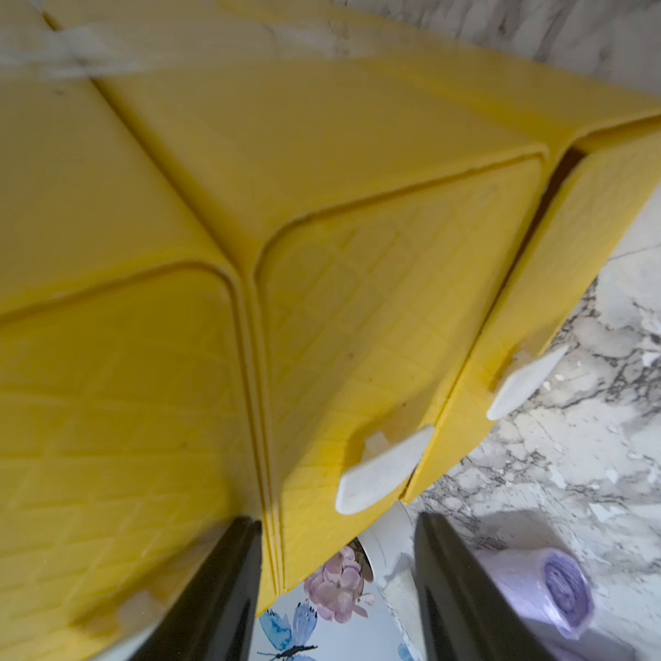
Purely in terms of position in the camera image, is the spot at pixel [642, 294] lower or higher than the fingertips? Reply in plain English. The spot at pixel [642, 294] is higher in the camera image.
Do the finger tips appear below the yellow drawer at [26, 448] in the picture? Yes.
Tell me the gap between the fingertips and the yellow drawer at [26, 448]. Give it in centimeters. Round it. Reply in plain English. Looks like 7 cm.
